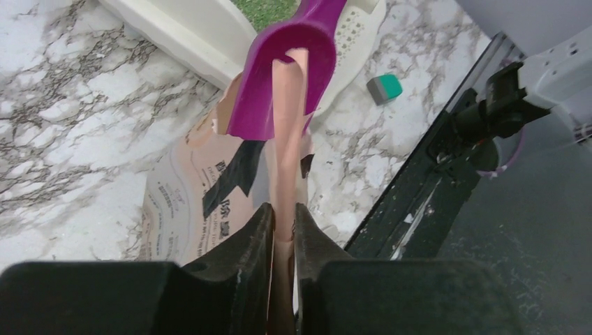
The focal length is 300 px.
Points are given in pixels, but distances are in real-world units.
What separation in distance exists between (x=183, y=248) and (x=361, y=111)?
0.36 m

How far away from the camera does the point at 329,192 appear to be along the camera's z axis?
0.44 m

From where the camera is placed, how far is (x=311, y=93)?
205 millimetres

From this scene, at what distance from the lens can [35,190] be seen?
0.32 m

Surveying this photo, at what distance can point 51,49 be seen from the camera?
0.35 meters

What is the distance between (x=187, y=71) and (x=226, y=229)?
0.29 meters

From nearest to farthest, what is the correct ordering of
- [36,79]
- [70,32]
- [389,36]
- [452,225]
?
[36,79] → [70,32] → [452,225] → [389,36]

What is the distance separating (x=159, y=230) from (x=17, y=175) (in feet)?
0.61

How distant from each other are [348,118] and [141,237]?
0.33m

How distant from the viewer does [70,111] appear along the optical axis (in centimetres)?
34.6

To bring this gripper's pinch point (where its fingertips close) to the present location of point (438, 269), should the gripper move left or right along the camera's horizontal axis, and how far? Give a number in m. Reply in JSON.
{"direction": "right", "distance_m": 0.023}

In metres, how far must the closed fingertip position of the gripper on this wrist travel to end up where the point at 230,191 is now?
0.06

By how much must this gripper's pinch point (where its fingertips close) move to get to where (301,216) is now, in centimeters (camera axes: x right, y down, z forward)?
(0.8, -0.1, -2.9)

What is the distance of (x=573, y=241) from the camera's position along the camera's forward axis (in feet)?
1.95

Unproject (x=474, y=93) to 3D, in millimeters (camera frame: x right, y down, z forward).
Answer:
(349, -155, 596)

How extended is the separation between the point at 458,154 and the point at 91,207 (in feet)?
1.82

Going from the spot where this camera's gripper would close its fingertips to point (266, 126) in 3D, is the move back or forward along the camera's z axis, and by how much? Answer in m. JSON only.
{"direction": "forward", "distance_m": 0.066}

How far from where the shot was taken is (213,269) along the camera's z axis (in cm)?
7.1

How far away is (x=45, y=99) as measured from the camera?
0.34 metres

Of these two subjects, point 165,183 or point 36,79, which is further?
point 36,79

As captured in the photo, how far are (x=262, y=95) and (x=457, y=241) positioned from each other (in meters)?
0.44

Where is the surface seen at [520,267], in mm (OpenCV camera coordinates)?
(390, 170, 526)

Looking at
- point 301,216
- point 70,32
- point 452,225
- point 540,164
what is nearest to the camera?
point 301,216

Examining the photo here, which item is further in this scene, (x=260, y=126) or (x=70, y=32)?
(x=70, y=32)

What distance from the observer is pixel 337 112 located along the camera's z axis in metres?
0.48

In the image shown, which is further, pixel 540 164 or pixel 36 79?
pixel 540 164

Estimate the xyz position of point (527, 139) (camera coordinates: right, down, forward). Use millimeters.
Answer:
(478, -66, 624)
